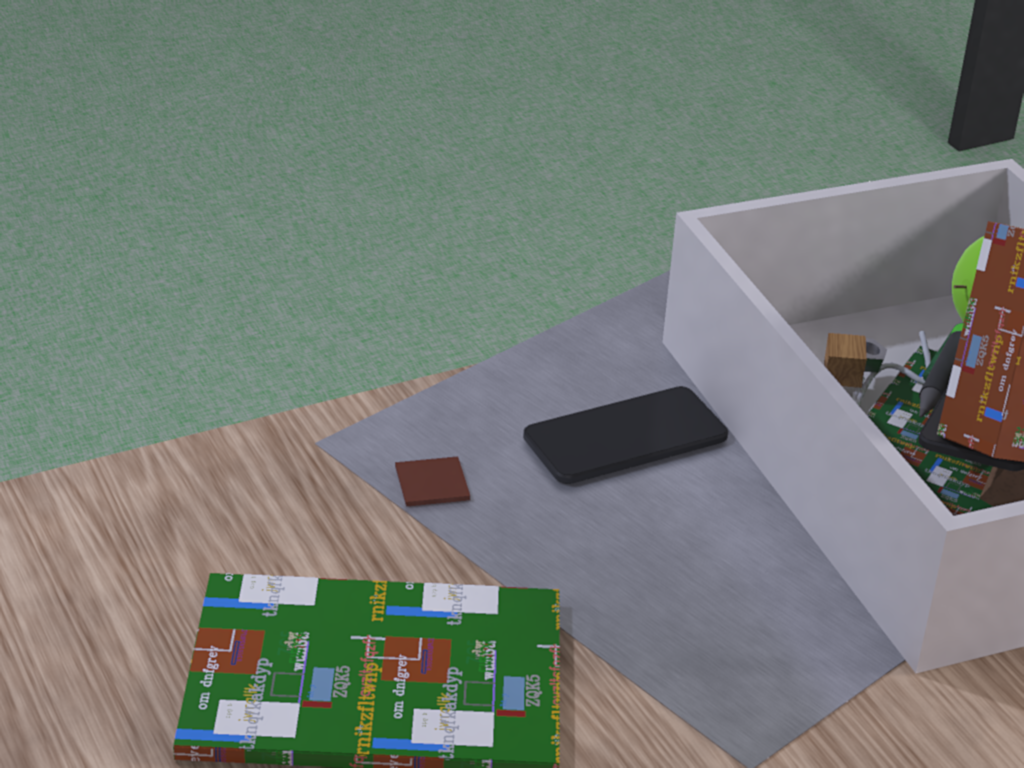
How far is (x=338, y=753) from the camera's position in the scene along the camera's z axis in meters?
1.233

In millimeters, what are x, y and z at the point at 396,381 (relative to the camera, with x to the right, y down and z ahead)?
(-171, -4, 3021)

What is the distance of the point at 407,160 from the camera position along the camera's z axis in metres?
3.563

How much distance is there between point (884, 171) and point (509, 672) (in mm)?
2470

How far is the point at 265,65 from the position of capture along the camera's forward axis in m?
3.833

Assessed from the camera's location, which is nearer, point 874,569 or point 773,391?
point 874,569

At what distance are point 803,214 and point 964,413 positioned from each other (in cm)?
29.4

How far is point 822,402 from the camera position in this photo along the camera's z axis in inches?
54.63

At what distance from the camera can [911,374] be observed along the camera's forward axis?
62.15 inches

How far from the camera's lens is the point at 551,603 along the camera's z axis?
53.21 inches

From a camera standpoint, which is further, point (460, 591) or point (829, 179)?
point (829, 179)

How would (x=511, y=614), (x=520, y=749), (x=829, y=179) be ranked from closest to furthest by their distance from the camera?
(x=520, y=749), (x=511, y=614), (x=829, y=179)

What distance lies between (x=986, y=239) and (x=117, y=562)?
62.2 cm

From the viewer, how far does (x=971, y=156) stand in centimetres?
367.0

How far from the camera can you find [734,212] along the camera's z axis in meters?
1.567

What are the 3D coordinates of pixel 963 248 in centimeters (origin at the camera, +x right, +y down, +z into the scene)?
(37.1, -11.1, 167.7)

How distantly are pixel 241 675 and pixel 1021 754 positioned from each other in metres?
0.491

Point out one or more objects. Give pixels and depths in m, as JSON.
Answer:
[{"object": "cube", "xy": [846, 358], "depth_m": 1.537}, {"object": "tile", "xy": [432, 481], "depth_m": 1.464}]
